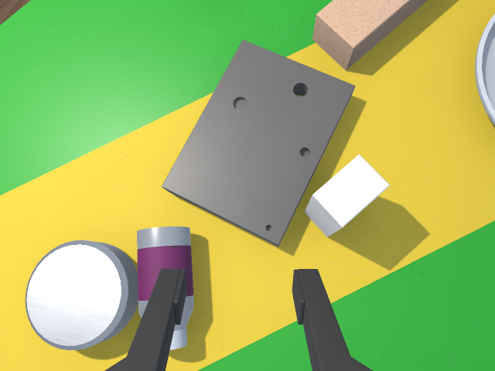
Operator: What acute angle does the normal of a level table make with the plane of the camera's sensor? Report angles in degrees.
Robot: About 77°.
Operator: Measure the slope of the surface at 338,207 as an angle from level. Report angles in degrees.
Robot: About 0°.
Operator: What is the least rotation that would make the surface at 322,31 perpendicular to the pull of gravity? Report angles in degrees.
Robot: About 90°.
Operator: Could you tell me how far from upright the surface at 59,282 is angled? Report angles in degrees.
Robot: About 90°.
